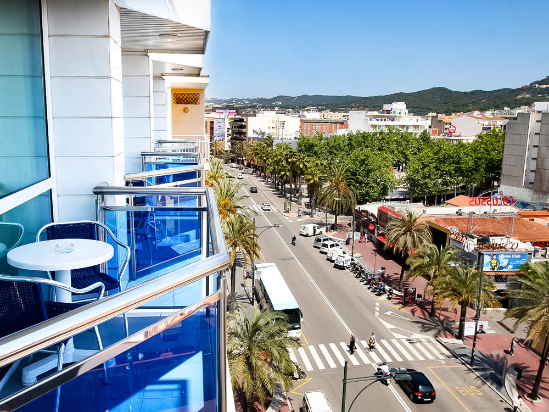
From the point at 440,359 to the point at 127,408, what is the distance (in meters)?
22.6

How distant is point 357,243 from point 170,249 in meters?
37.5

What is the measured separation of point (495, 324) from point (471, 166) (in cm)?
3472

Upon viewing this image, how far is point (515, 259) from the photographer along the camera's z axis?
28111 millimetres

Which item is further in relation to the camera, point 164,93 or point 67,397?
point 164,93

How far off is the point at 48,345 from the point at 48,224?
4.01 m

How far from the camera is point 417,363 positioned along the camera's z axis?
22.0 metres

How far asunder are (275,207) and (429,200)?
21.7 metres

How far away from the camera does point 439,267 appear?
25.3m

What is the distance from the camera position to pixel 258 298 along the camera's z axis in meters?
26.8

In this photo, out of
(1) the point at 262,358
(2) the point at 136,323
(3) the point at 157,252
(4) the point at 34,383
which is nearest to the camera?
(4) the point at 34,383

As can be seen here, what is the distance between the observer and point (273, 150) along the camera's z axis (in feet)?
231

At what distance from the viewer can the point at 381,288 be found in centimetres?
3033

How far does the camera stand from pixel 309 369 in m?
21.1

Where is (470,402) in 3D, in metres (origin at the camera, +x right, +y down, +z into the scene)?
(7.86, 7.92, 19.27)

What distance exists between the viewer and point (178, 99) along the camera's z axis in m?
32.3

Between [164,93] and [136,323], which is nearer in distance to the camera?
[136,323]

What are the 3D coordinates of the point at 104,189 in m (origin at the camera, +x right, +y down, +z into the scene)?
(-2.20, -0.21, 5.97)

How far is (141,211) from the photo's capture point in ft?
19.2

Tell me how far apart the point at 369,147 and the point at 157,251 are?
2737 inches

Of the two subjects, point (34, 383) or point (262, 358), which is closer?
point (34, 383)

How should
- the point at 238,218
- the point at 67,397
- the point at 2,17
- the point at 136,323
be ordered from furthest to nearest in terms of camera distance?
the point at 238,218
the point at 2,17
the point at 136,323
the point at 67,397

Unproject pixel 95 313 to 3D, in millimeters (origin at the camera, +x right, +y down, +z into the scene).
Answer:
(-635, 383, 1642)
